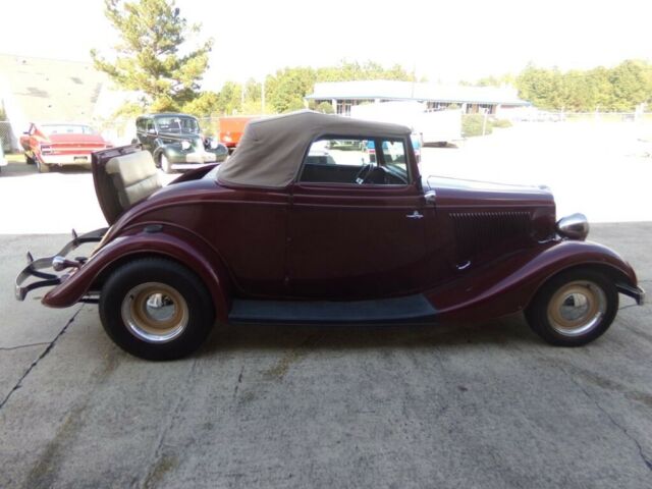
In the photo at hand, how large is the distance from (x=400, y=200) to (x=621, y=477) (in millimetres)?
2090

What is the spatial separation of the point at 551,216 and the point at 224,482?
122 inches

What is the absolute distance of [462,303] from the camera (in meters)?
3.45

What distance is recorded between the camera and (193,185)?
3.44 m

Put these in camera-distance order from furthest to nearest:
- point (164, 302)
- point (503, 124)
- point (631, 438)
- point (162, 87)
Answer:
point (503, 124) → point (162, 87) → point (164, 302) → point (631, 438)

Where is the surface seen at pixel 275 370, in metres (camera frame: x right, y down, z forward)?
(-0.35, 0.88, 3.30)

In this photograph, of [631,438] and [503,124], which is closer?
[631,438]

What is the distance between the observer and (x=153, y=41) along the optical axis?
2408 centimetres

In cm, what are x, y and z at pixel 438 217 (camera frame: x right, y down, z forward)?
(86, -21, 357)

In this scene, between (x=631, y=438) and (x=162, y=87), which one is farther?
(x=162, y=87)

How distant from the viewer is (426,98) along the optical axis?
53.1 m

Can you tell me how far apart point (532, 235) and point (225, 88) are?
6522cm

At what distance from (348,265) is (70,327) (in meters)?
2.39

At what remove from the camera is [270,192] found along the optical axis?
11.1ft

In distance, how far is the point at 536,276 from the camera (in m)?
3.45

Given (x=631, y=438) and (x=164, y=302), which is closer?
(x=631, y=438)

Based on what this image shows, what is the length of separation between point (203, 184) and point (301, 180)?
2.35 feet

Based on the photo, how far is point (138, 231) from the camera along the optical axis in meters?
3.33

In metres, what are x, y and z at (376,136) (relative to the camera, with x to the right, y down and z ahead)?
(0.38, -0.82, 3.54)

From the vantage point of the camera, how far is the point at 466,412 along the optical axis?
2.84 m

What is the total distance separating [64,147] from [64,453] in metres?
12.3

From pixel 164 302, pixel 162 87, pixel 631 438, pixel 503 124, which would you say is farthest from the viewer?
pixel 503 124

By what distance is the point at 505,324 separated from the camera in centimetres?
405
